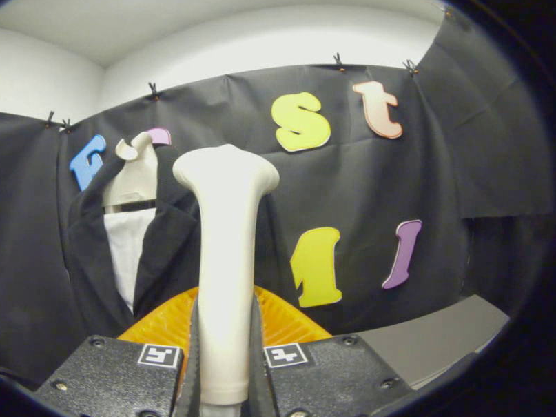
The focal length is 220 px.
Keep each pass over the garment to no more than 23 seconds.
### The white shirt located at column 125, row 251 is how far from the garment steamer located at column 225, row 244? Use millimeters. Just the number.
262

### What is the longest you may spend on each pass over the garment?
23 seconds.

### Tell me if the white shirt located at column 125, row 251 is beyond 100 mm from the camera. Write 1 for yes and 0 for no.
1

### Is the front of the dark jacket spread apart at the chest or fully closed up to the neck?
It is spread apart at the chest, showing white fabric underneath.

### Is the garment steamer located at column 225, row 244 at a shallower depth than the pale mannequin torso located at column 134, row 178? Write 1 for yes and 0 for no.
1

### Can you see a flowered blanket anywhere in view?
No, there isn't one.

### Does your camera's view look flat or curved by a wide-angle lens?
Curved, like a fisheye view.

